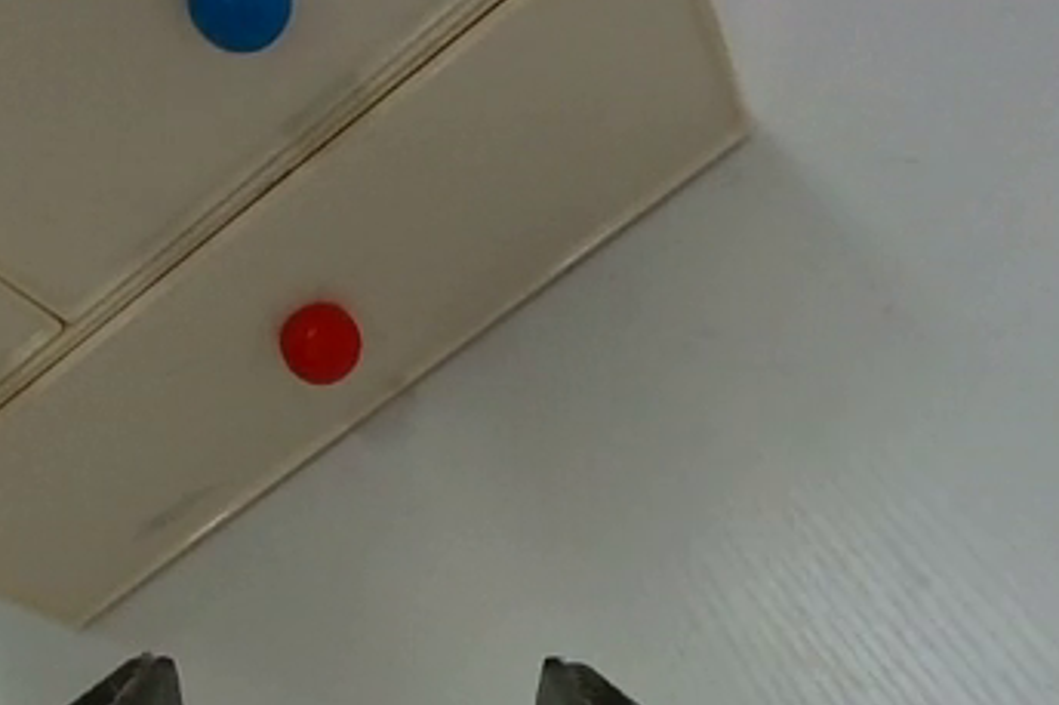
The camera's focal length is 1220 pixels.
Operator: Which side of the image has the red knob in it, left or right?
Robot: Left.
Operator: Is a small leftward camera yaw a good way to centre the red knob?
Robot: Yes.
